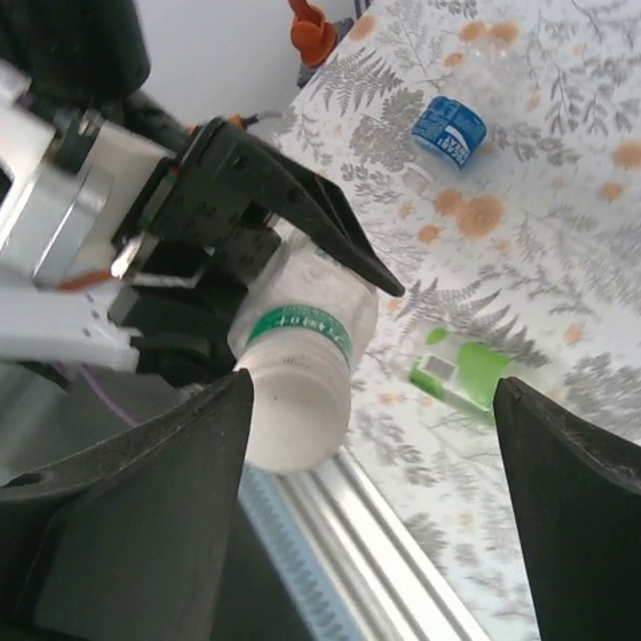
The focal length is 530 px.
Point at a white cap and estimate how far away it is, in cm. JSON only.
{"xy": [301, 373], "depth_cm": 15.7}
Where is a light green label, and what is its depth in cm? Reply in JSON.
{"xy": [289, 317], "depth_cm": 19.3}
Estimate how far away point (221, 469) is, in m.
0.118
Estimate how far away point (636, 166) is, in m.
0.453
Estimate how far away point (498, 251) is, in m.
0.495
